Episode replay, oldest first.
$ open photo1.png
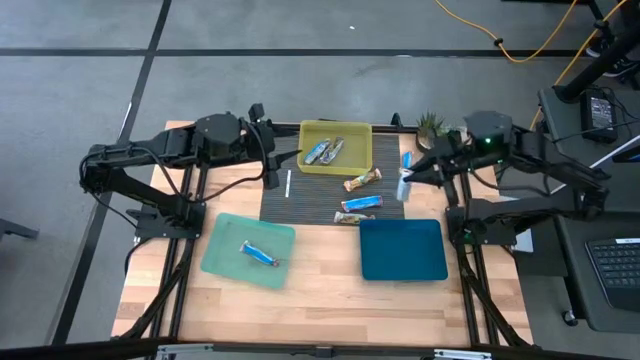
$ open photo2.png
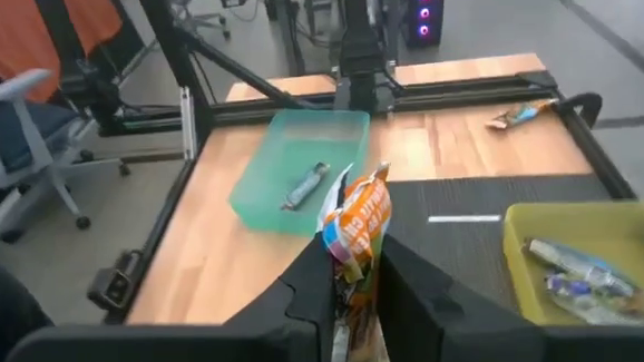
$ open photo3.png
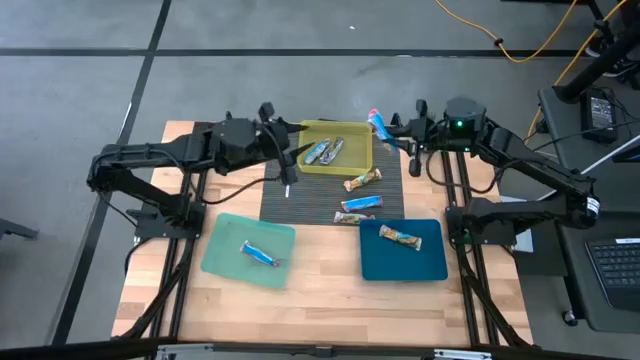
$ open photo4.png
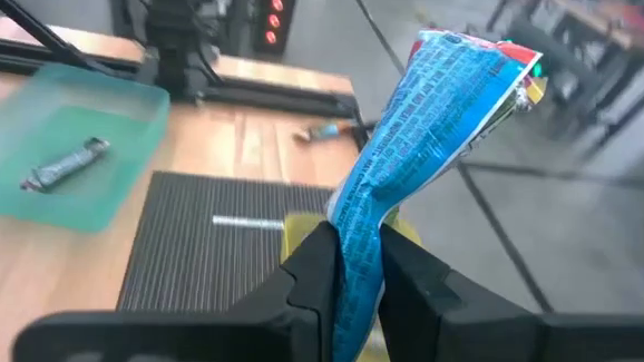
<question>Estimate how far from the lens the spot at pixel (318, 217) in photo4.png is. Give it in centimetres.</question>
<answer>48.1 cm</answer>
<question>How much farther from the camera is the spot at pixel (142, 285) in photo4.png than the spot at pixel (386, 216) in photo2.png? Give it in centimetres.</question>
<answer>31.4 cm</answer>
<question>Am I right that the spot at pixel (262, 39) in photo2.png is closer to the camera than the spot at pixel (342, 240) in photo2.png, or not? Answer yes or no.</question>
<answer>no</answer>
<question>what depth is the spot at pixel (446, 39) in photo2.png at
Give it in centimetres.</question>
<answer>279.7 cm</answer>
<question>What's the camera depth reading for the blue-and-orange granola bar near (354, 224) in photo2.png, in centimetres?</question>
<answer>8.9 cm</answer>
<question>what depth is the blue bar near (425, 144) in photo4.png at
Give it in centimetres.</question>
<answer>9.2 cm</answer>
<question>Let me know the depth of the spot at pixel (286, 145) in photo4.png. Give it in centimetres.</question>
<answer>67.1 cm</answer>
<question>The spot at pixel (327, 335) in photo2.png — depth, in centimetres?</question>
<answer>6.8 cm</answer>
